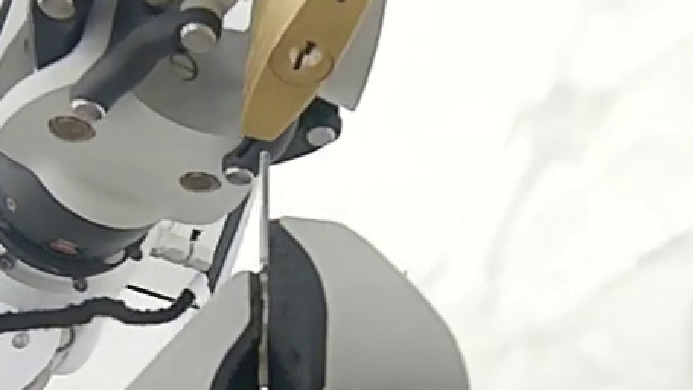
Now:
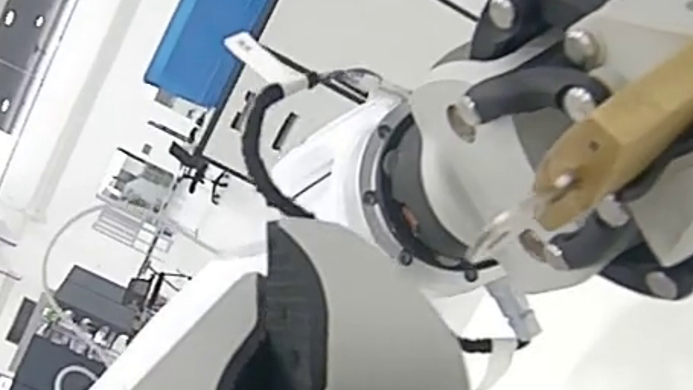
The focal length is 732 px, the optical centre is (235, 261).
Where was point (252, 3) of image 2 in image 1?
out of view
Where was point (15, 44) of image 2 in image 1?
out of view
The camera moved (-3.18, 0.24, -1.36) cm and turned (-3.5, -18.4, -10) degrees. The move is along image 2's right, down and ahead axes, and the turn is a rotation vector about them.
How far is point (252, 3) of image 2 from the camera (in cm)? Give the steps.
Match in image 1: out of view, so can't triangulate
Depth by eye ≈ 209.4 cm
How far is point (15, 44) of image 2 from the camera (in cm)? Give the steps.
Match in image 1: out of view, so can't triangulate
Depth by eye ≈ 618.1 cm
